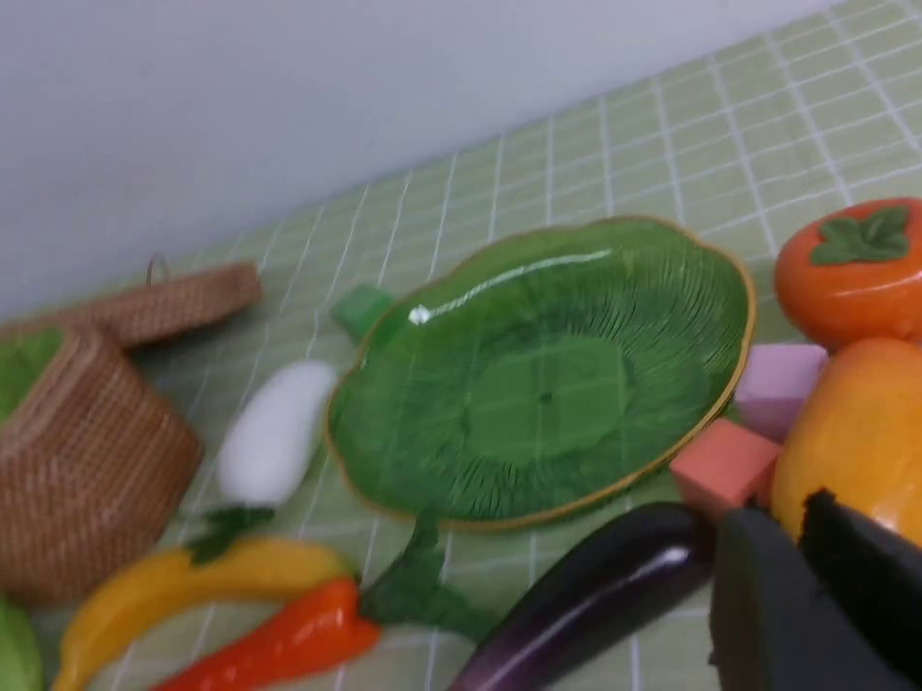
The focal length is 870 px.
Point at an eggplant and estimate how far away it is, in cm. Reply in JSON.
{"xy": [640, 564], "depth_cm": 36.0}
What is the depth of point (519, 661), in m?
0.357
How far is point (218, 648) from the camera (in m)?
0.447
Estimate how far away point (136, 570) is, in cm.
50.3
